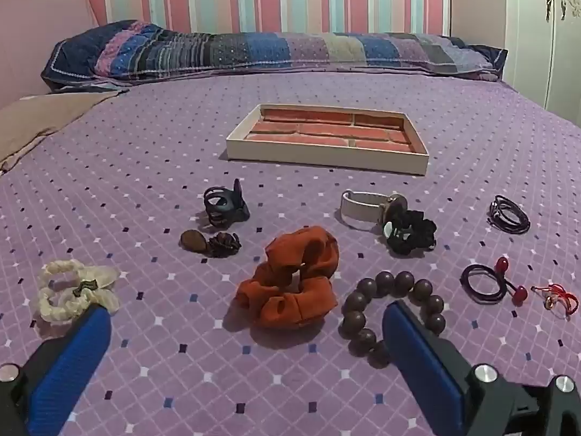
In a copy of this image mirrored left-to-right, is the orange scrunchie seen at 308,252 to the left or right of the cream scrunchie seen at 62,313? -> left
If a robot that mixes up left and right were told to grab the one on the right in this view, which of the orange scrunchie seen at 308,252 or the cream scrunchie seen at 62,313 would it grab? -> the cream scrunchie
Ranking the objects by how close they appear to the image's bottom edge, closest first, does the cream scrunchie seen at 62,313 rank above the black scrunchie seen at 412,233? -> yes
